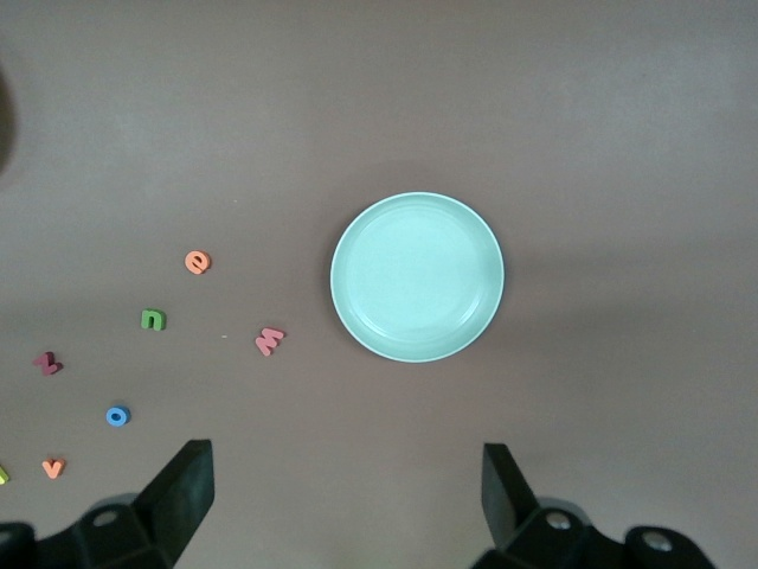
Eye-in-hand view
Operator: What horizontal-and-vertical displacement aligns the gripper with the green plate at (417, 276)? I need it in m.
Robot: 0.056 to the right, 0.027 up
Operator: What's the along-axis gap between the gripper tips and the green plate? I need it in m. Number only.
Robot: 0.385
